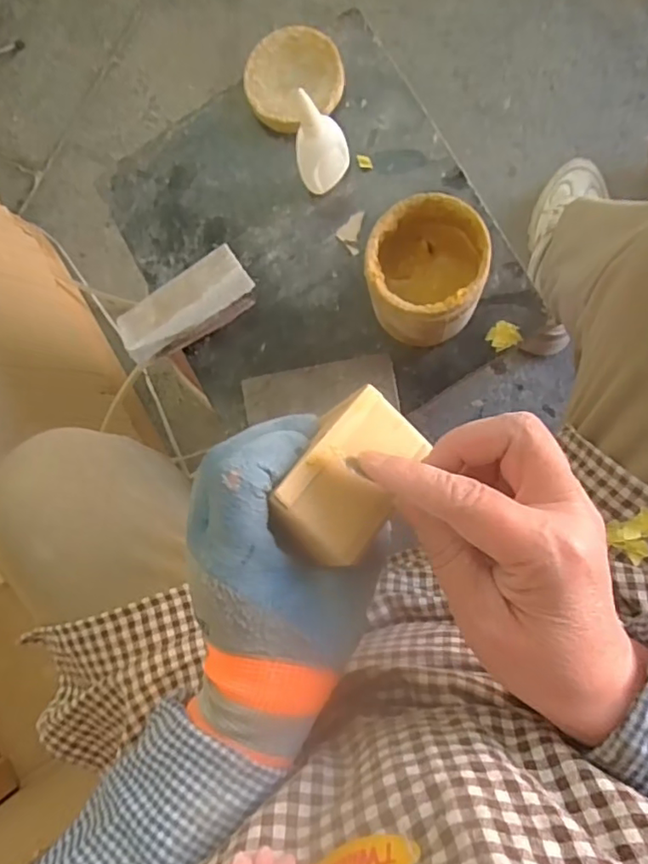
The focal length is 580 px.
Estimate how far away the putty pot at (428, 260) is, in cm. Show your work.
Edges: (428, 193), (428, 347)
True size ≈ 11.2 cm
Apparent size = 347 − 193 = 154 px
Distance from the camera = focal length × true size ÷ apparent size = 580 × 11.2 ÷ 154 = 42.2 cm
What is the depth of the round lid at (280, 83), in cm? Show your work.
Edges: (293, 25), (293, 134)
True size ≈ 9.3 cm
Apparent size = 134 − 25 = 109 px
Distance from the camera = focal length × true size ÷ apparent size = 580 × 9.3 ÷ 109 = 49.5 cm
